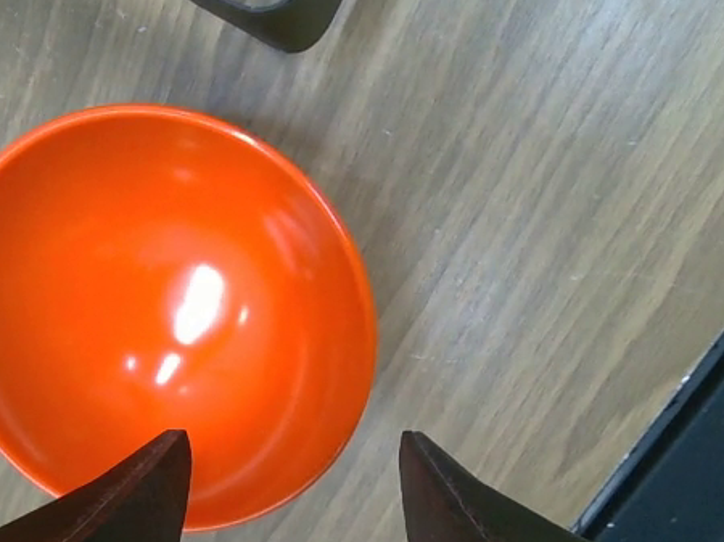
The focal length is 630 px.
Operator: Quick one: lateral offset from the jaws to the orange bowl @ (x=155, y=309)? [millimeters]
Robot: left 45
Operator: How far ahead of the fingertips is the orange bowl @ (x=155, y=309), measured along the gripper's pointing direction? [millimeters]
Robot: 59
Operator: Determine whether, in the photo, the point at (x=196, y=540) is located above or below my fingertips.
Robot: below
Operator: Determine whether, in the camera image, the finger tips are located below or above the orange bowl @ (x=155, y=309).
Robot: below
